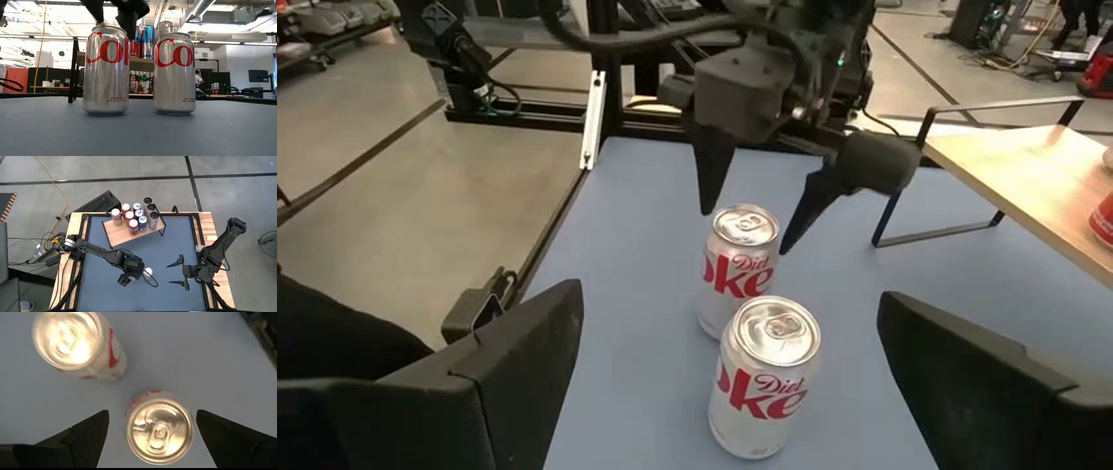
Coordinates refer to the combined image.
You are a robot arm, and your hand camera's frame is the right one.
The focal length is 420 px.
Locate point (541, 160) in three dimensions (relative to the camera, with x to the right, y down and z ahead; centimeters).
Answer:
(-82.6, -40.5, 219.0)

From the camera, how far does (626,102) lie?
76.2 cm

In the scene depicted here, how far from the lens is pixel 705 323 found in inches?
15.92

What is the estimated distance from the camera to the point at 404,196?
1.876 m

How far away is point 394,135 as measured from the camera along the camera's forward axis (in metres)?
2.292

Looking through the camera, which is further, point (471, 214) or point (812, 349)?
point (471, 214)

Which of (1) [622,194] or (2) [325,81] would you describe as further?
(2) [325,81]

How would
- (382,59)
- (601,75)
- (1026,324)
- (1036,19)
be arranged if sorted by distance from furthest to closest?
(1036,19), (382,59), (601,75), (1026,324)

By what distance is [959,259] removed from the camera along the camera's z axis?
523 mm

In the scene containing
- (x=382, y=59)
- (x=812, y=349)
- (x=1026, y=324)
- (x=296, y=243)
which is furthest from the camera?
(x=382, y=59)

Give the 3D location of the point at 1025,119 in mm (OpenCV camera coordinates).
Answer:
(2255, -823, 2901)

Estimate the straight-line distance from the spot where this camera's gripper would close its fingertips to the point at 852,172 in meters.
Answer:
0.181

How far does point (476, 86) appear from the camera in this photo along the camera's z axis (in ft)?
2.281

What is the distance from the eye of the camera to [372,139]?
226.6 cm

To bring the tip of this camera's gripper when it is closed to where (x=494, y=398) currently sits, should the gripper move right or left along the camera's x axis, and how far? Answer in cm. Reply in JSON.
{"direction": "left", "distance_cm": 4.2}

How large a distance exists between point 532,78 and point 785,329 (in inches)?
128.11

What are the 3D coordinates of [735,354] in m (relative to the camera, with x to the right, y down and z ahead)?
(0.021, 0.072, 0.261)

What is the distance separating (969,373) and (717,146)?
0.259m

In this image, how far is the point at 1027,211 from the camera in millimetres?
344

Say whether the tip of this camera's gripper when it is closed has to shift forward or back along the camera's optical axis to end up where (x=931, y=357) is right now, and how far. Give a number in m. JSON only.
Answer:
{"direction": "back", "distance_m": 0.022}

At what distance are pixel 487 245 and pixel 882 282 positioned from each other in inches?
61.91

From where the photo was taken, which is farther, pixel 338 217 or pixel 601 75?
pixel 338 217

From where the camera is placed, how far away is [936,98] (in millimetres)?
3135

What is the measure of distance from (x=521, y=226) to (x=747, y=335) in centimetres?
169.4

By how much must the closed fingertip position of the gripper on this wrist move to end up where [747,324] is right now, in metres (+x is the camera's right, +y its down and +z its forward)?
(0.020, 0.036, 0.159)

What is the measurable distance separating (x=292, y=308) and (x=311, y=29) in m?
3.690

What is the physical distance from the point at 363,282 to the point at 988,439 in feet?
6.141
